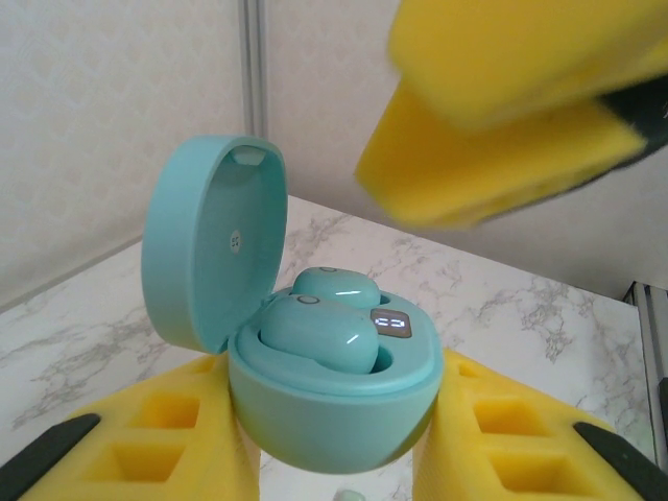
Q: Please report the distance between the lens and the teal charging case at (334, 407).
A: 5.7 cm, roughly.
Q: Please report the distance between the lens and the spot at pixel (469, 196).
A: 7.3 cm, roughly.
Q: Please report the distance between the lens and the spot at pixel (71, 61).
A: 50.4 cm, roughly.
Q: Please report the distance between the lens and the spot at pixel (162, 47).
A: 61.0 cm, roughly.
